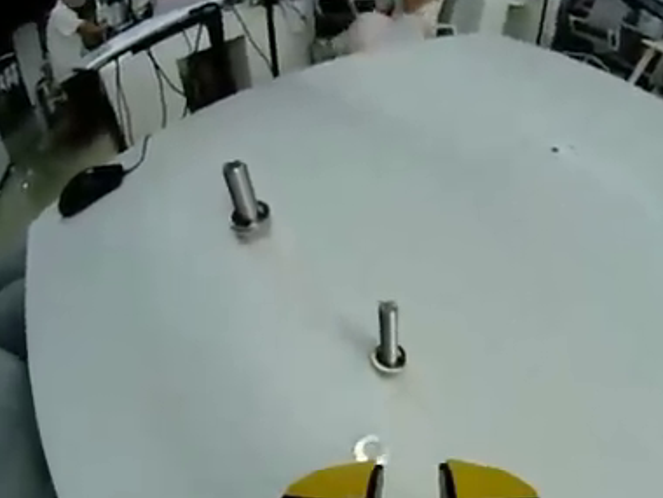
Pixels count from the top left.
Is the distance from the camera to the point at (103,149) smaller than the distance from the camera to the point at (187,428)?
Answer:
nope
Is the distance from the camera to the point at (117,304) smaller than the distance from the camera to the point at (656,415)?
Answer:
nope
Is the distance from the camera to the point at (557,325) smaller than the distance from the camera to the point at (573,463)?
Answer:
nope
